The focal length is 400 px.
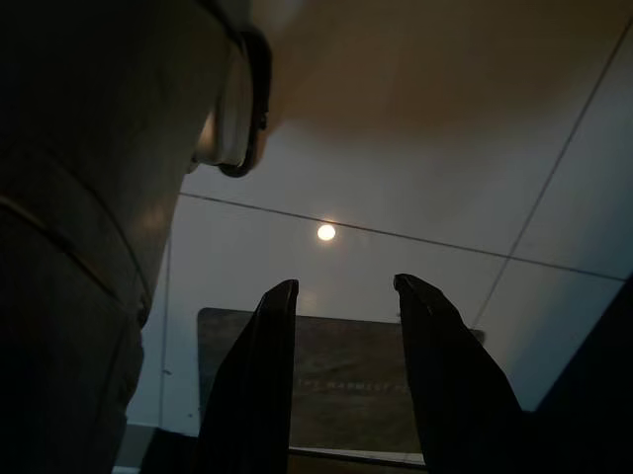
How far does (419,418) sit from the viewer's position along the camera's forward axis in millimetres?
88

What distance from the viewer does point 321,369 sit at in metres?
0.82

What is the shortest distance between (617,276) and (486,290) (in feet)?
0.79

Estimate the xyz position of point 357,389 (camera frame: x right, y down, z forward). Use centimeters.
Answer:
(8.7, 34.3, 84.9)

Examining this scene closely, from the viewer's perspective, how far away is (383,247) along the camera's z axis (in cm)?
69.2

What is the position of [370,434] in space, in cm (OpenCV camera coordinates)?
(12.3, 47.2, 91.2)

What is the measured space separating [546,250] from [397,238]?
26.7 cm

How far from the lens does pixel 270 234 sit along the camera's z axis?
680mm

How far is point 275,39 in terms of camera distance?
1.747ft

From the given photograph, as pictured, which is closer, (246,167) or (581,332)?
(246,167)

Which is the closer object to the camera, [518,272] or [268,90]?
[268,90]

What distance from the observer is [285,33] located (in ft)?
1.74

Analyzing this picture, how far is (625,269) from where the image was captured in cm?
71.9

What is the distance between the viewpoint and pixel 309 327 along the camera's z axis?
77.1 cm

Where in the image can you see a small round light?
(326, 232)

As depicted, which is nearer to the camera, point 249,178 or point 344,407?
point 249,178

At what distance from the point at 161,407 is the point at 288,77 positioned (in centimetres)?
74.7

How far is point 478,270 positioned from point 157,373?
67.3 cm
